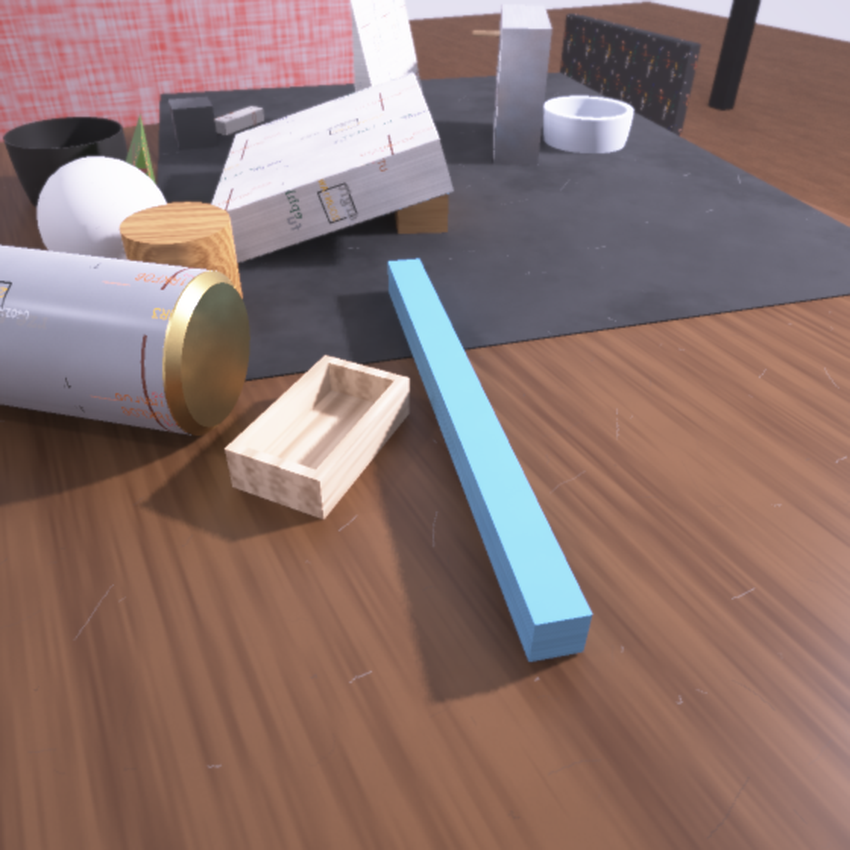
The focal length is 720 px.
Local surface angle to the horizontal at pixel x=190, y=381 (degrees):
90
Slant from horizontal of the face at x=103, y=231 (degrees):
77
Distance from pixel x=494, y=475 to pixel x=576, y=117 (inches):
17
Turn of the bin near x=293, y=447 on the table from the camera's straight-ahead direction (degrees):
24
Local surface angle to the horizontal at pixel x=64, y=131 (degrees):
88
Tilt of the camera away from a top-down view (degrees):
52
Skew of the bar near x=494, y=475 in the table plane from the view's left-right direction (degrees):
78
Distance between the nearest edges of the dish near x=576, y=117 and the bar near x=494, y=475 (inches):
11
